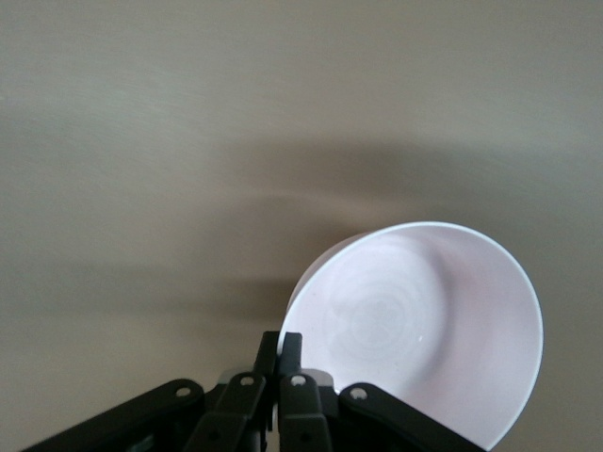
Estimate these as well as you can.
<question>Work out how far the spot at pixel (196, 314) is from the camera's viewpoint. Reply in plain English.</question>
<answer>22.2 centimeters, roughly.</answer>
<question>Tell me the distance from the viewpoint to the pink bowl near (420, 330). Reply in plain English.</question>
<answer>Approximately 18.7 centimeters.</answer>
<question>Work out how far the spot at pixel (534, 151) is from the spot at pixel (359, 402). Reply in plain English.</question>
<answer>It comes to 19.4 centimeters.</answer>
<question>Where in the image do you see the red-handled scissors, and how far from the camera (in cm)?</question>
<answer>I don't see any red-handled scissors in this image.</answer>
